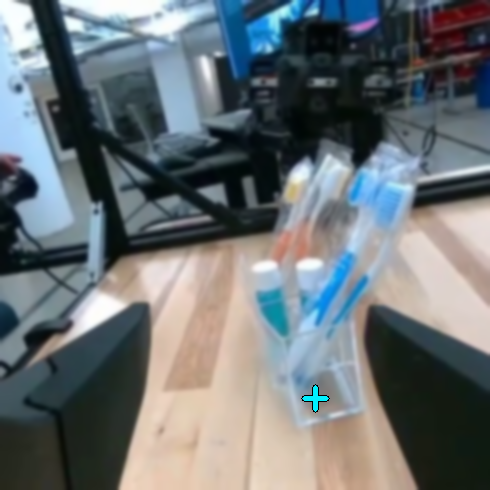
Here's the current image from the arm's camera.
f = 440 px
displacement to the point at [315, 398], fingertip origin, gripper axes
right 6.8 centimetres, down 18.5 centimetres, forward 19.5 centimetres
